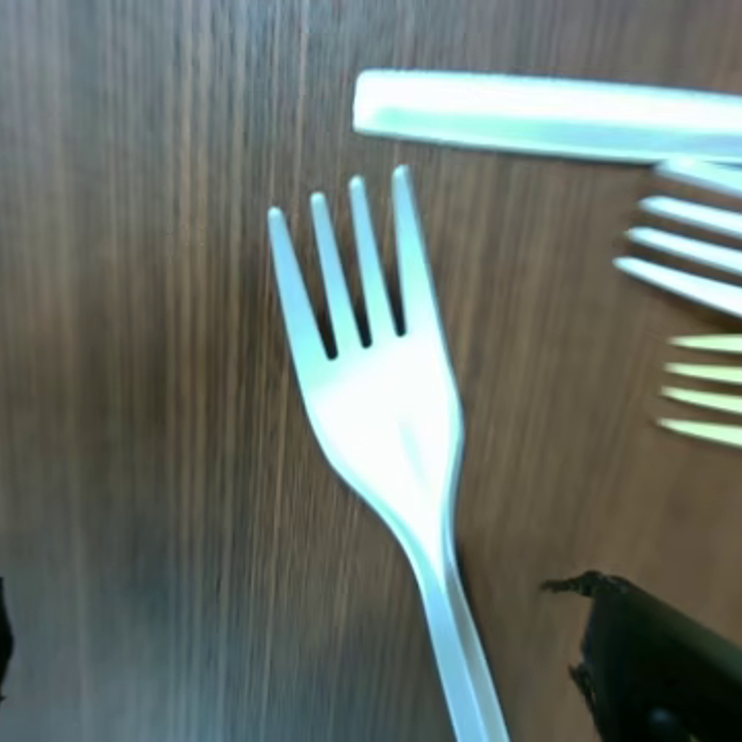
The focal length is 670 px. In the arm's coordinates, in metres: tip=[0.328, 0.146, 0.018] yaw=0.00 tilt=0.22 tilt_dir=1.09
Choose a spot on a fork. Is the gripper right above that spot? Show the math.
Fork: pixel (378, 390)
Where the gripper would land: (276, 502)
Gap right in the image ≈ 0.018 m
Gap up in the image ≈ 0.023 m
Image right, in the arm's axes = (cos(yaw), sin(yaw)) = (cos(0.00), sin(0.00)) = (1.000, 0.000)
Image up, in the arm's axes = (-sin(yaw), cos(yaw)) = (0.000, 1.000)
Move = gap right · image right + gap up · image up = 0.018 · (1.000, 0.000) + 0.023 · (0.000, 1.000) = (0.018, 0.023) m
Target = tip + move = (0.328, 0.146) + (0.018, 0.023) = (0.346, 0.169) m
Distance to move = √(0.018² + 0.023²) = 0.029 m
Lined up (within 0.02 m)? 0.029 ≥ 0.02, so no
